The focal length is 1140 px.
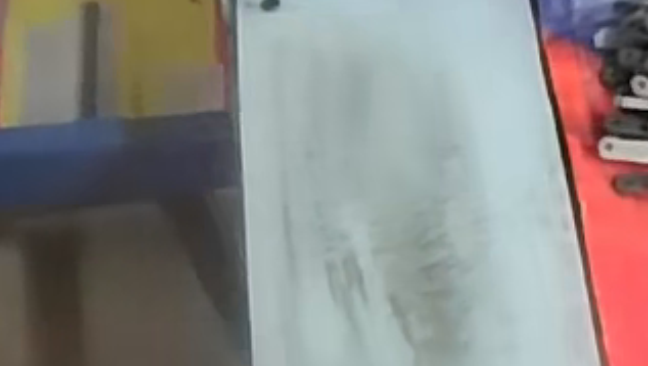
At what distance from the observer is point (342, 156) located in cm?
33.9

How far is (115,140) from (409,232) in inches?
8.03

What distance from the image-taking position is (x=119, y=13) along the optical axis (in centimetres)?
60.7

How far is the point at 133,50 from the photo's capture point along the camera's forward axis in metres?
0.594

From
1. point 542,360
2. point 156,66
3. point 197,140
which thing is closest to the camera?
point 542,360

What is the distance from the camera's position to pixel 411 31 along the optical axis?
1.175 ft

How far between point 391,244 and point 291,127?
5.1cm

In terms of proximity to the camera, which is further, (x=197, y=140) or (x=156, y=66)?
(x=156, y=66)

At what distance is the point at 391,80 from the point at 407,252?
0.058 metres

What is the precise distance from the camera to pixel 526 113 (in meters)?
0.341

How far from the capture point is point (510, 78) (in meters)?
0.348

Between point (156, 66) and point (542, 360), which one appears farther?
point (156, 66)

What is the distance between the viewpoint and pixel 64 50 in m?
0.603

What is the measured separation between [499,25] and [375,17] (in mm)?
39

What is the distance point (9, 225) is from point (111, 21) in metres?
0.515

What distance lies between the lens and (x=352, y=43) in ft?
1.176

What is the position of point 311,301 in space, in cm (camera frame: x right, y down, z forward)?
(-0.3, 3.3, 31.8)

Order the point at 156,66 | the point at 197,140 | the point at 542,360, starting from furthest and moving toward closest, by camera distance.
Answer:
the point at 156,66, the point at 197,140, the point at 542,360

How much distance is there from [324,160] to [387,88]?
0.101 ft

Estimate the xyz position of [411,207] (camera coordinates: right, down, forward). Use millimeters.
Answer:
(25, 7, 328)

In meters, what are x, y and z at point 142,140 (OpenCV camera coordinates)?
(-0.076, -0.018, 0.488)

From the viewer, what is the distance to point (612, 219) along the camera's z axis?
328mm
